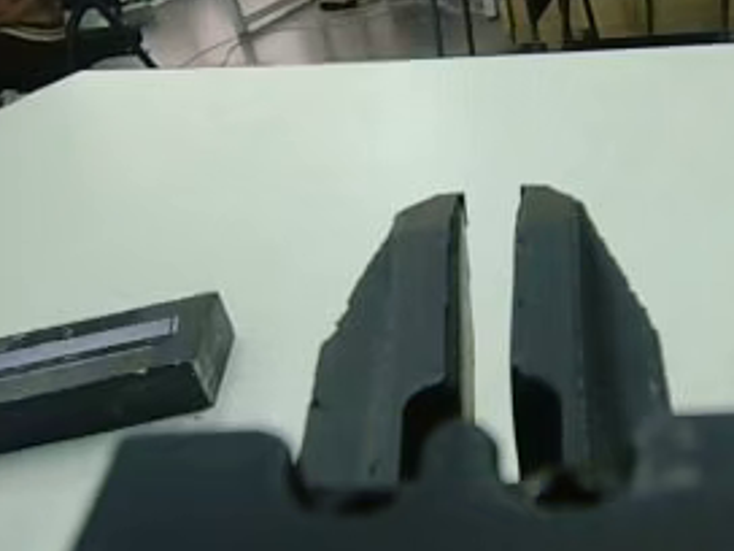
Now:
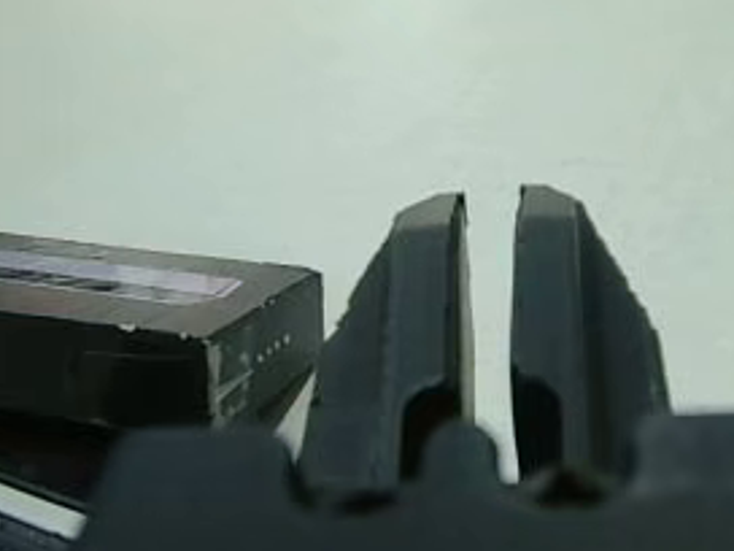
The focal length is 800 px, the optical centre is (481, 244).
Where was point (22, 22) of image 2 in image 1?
[70, 258]
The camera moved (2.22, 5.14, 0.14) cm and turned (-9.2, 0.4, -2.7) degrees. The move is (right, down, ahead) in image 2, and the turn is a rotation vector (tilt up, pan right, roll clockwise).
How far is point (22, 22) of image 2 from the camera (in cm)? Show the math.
Same point in image 1: (70, 258)
Lens distortion: small
Without the rotation = (70, 258) rotated by (9.2, -0.4, 2.7) degrees = (61, 109)
Parallax in y = 109 - 22 = 87 px
Pixels from centre = 109 - 244 = -135 px
Depth = (focal length * move down - pixels from centre * move ahead) / parallax = (800 * 5.14 - (-135) * 0.14) / 87 = (4112 - (-18.9)) / 87 = 4130.9 / 87 = 47.5 cm
